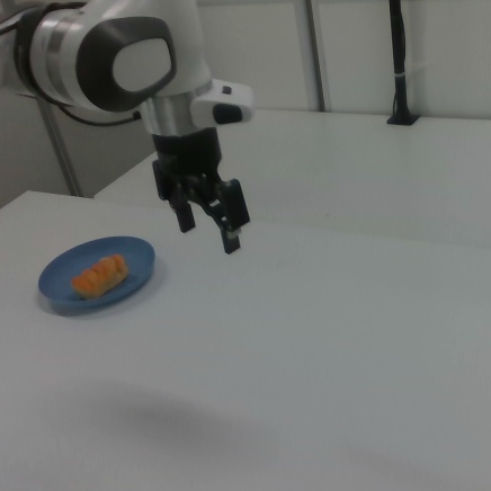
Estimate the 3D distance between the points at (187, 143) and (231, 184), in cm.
6.8
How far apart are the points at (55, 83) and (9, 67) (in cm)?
6.3
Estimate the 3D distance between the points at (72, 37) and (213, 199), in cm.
26.1
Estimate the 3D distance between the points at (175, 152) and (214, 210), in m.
0.087
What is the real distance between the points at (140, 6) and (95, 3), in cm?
4.2
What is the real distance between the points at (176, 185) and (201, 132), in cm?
8.6
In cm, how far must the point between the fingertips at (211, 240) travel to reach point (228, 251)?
5.0
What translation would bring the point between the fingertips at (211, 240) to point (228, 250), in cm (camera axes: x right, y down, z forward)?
2.8, 1.4, -3.9
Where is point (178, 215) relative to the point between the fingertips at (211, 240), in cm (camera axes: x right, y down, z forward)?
-4.4, -3.3, 0.3
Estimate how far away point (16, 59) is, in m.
0.682
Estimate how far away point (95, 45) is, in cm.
63.5
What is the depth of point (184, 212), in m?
0.907
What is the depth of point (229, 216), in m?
0.815
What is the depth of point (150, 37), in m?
0.664
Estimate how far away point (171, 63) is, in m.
0.696
